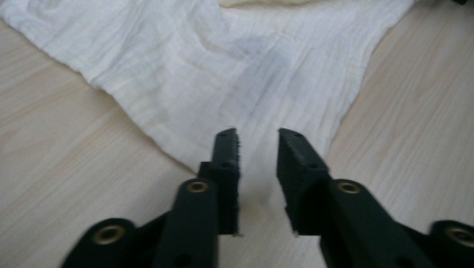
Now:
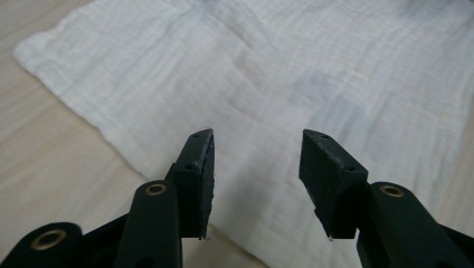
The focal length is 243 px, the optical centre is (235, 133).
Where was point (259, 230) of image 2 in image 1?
hidden
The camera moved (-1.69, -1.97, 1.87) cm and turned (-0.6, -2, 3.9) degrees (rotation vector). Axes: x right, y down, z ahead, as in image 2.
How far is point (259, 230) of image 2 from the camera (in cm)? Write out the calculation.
Match in image 1: hidden, so can't triangulate
Estimated depth: about 13.0 cm
